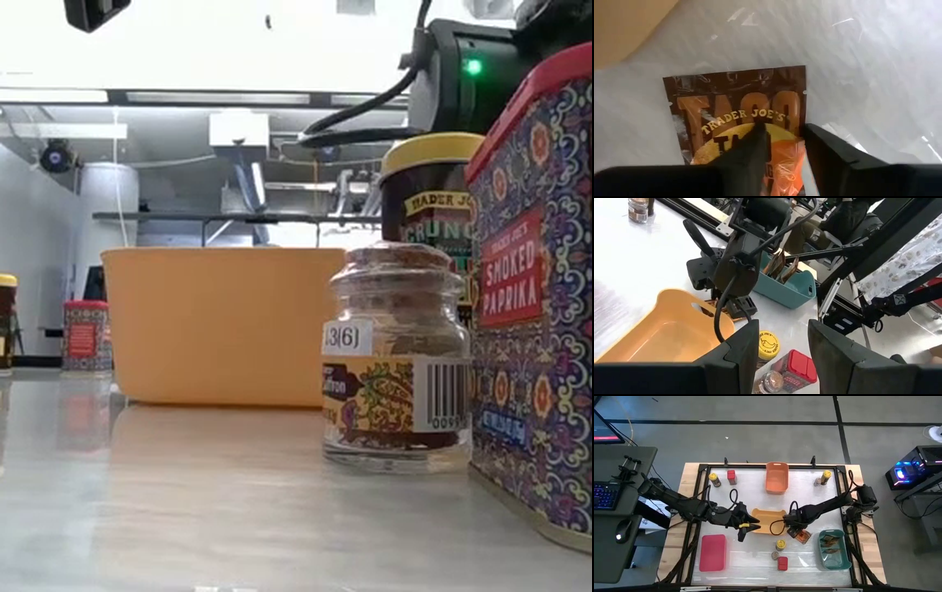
pre-approach TCP alignment for the flat brown packet near column 739, row 118	left 0.028 metres, then up 0.013 metres
